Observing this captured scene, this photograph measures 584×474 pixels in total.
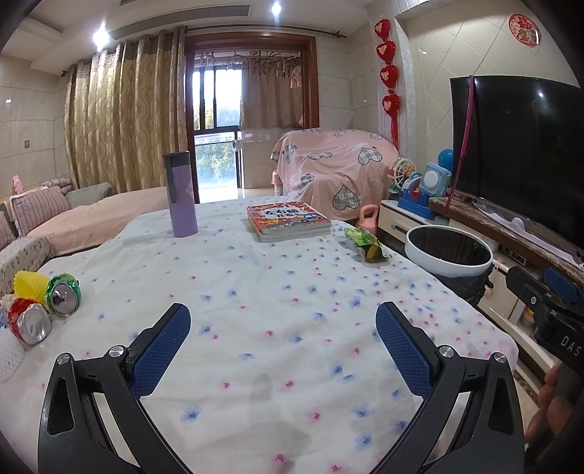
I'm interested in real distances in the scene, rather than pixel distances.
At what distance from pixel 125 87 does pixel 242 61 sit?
1672 mm

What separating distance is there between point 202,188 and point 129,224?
10.591ft

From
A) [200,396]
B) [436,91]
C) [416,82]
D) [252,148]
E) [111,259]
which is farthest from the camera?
[252,148]

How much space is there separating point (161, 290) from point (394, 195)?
1.677 meters

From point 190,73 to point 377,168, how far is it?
221.6cm

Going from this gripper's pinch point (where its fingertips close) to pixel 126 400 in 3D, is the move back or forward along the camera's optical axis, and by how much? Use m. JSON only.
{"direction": "back", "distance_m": 0.091}

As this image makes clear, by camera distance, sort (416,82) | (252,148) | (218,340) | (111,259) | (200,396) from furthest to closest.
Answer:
(252,148) → (416,82) → (111,259) → (218,340) → (200,396)

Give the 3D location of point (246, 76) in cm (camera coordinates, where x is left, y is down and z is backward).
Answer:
(54.2, -256.0, -284.2)

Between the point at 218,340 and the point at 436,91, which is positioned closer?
the point at 218,340

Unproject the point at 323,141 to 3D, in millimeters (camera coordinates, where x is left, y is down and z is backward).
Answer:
(-406, -938, -1987)

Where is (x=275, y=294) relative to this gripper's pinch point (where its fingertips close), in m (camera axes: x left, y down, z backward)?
(0.008, 0.041, -0.174)

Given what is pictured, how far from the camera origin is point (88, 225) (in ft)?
3.531

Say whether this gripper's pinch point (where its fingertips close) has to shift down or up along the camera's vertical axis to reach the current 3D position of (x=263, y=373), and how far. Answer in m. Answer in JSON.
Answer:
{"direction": "down", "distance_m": 0.092}

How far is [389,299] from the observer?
28.2 cm

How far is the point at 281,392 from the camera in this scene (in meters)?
0.164

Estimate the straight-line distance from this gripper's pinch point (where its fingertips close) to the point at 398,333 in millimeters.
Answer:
72

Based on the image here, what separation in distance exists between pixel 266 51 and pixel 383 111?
1926 millimetres

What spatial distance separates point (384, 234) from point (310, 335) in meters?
1.534

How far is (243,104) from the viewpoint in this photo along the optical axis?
10.319 ft

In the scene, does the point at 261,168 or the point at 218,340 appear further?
the point at 261,168

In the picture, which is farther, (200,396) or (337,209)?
(337,209)

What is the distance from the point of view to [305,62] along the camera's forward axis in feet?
6.733

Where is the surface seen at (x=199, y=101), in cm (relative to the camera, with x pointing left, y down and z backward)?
(138.3, -234.3, -314.2)

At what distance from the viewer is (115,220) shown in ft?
3.734

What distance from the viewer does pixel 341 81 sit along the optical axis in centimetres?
211.2

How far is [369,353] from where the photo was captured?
7.81 inches

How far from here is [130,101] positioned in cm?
165.0
